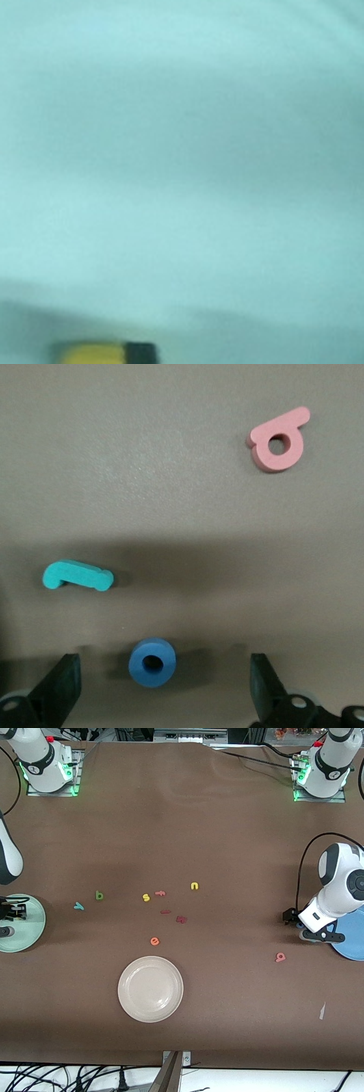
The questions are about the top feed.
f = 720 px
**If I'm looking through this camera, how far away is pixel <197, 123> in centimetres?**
17.9

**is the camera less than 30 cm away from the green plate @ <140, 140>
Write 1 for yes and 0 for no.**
1

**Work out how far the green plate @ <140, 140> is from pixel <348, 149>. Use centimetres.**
5.1

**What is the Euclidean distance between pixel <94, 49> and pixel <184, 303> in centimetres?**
7.1

